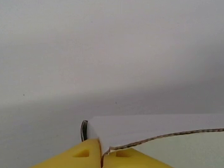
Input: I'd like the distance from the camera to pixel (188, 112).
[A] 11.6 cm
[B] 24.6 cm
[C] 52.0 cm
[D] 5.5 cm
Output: B
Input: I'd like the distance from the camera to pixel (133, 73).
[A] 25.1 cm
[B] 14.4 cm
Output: A
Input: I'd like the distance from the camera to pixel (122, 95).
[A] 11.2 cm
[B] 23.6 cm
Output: B
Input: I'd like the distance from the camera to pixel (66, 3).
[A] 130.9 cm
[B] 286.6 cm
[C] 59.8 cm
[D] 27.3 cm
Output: D
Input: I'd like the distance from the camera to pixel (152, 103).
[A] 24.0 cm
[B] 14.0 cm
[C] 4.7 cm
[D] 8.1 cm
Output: A
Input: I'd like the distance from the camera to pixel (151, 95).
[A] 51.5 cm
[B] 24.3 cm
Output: B
